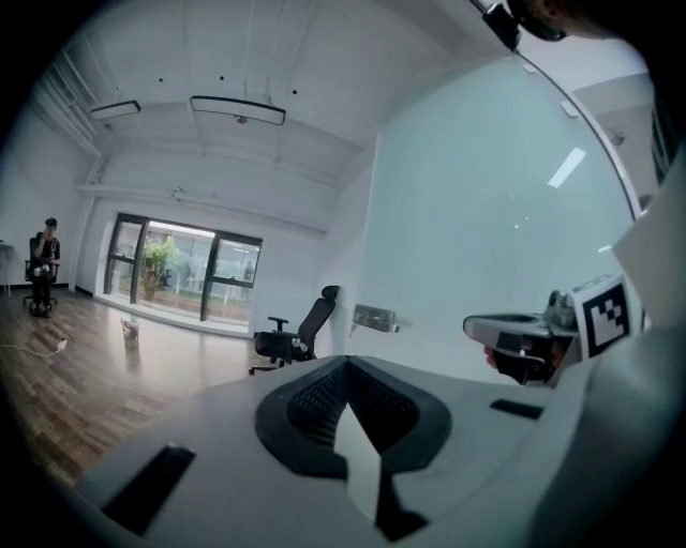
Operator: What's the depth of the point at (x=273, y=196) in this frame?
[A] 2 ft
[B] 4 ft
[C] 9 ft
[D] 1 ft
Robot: C
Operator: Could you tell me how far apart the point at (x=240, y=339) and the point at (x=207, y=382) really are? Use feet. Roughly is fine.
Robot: 5 ft
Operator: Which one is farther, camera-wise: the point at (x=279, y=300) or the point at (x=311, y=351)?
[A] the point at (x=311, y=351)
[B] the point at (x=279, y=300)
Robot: B
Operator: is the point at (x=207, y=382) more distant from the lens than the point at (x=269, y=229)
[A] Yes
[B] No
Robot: B
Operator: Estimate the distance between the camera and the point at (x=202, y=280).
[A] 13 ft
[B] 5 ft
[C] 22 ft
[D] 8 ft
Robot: D
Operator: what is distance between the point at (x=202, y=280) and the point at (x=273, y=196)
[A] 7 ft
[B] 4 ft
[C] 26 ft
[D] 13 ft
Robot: A
